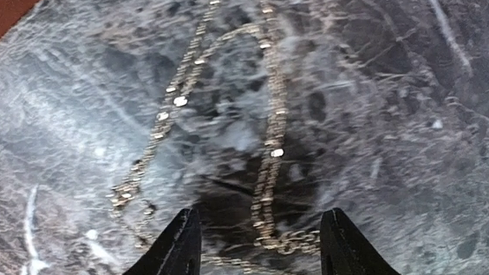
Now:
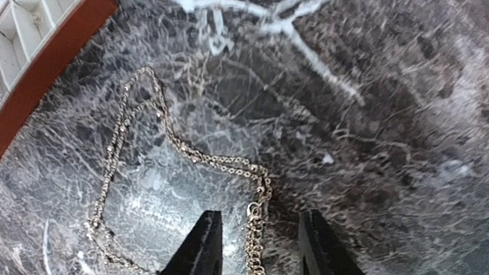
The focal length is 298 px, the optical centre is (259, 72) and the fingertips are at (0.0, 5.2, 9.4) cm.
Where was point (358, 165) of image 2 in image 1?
[457, 132]
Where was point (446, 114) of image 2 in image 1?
out of view
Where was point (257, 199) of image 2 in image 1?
[368, 162]
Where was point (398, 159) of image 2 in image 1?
[482, 131]
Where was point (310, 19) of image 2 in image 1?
out of view
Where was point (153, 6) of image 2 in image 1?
out of view
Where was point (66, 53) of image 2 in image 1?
out of view
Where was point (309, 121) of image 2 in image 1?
[430, 83]
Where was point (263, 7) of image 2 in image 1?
out of view
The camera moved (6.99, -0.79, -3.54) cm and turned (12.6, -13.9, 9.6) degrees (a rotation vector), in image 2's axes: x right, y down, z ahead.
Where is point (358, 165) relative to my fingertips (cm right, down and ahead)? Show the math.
In image 1: (457, 132)
Lens distortion: too large to triangulate
Depth ≈ 11.0 cm
Right of the camera ≈ 3.9 cm
Down from the camera ≈ 3.7 cm
From the fingertips = (right, down, depth) − fingertips = (3.9, 3.7, 11.0) − (0.0, 5.2, 9.4) = (3.9, -1.5, 1.6) cm
If I closed now, would that point be between the fingertips? no
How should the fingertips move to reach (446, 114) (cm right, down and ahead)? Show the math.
In image 1: out of view, so can't triangulate
Depth ≈ 10.6 cm
Right of the camera ≈ 7.7 cm
Down from the camera ≈ 1.7 cm
From the fingertips = (right, down, depth) − fingertips = (7.7, 1.7, 10.6) − (0.0, 5.2, 9.4) = (7.7, -3.5, 1.2) cm
If I closed now, would that point be between the fingertips? no
